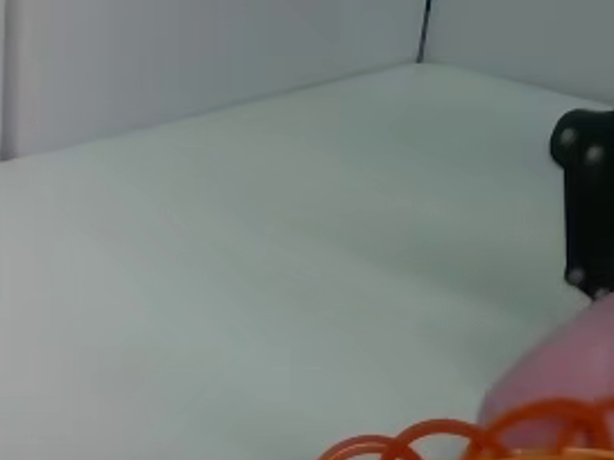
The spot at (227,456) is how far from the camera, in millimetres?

Roughly 452 millimetres from the viewpoint.

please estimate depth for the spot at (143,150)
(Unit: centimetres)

The depth is 74.1 centimetres.

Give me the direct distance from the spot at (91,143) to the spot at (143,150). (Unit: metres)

Around 0.027 metres.

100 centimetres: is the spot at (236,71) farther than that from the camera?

nope

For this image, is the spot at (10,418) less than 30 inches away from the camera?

yep

